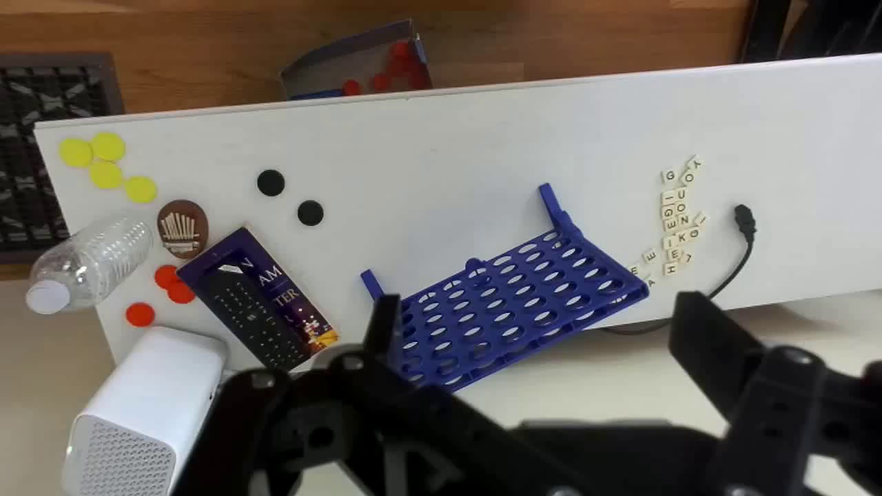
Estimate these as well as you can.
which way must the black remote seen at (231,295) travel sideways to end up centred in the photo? right
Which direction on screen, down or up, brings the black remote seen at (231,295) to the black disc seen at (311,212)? up
